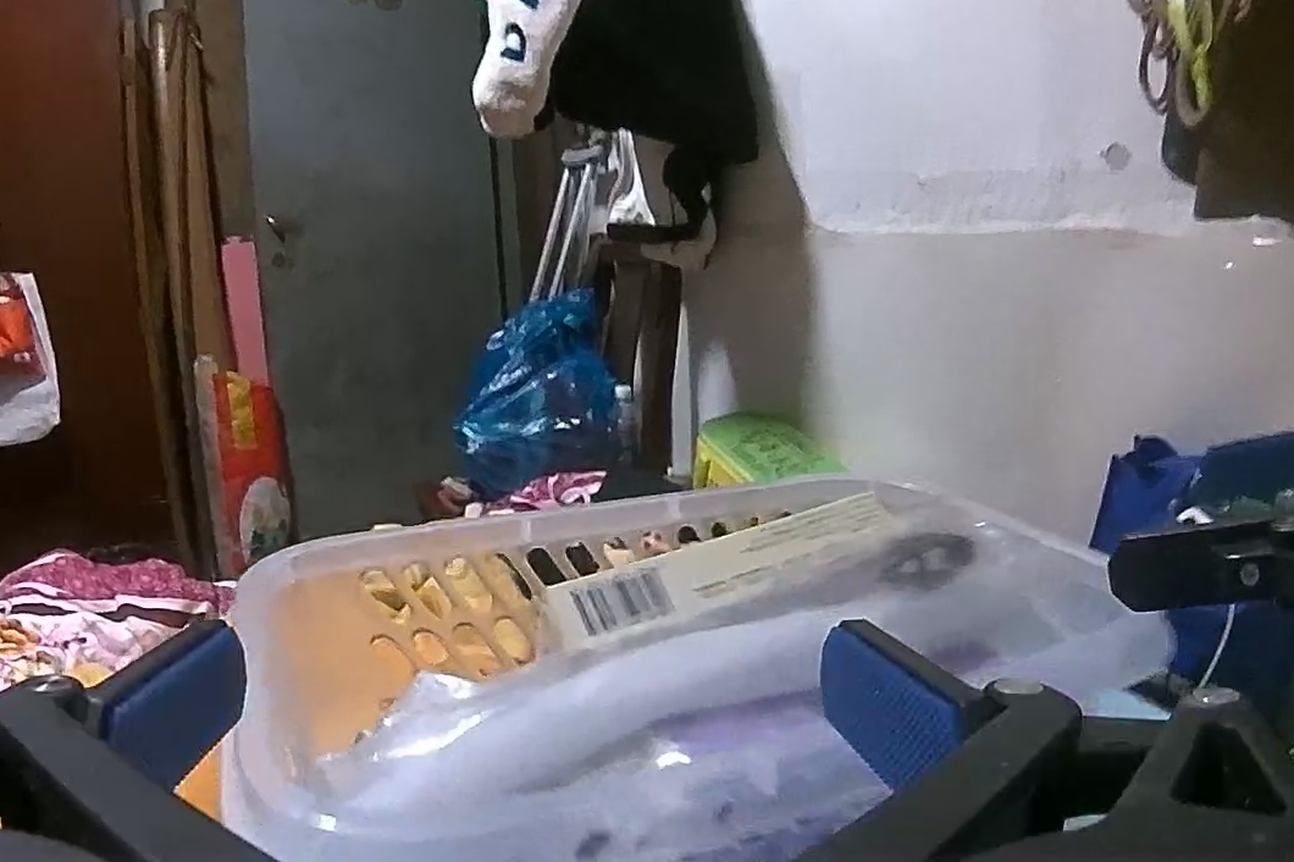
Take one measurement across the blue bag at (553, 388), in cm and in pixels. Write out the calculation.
Real size ≈ 29.3 cm
Opposite edges: (461, 414), (610, 373)
Size in the image = √((610 - 461)² + (414 - 373)²) = 155 px
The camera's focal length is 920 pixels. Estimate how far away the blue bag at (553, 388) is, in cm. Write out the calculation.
Depth = focal length · real size / size in the image = 920 · 29.3 / 155 = 173.9 cm
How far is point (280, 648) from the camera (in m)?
0.283
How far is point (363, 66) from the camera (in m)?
2.550
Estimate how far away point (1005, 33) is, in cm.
88.6
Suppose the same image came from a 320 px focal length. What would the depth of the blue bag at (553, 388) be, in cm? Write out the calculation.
Depth = focal length · real size / size in the image = 320 · 29.3 / 155 = 60.5 cm
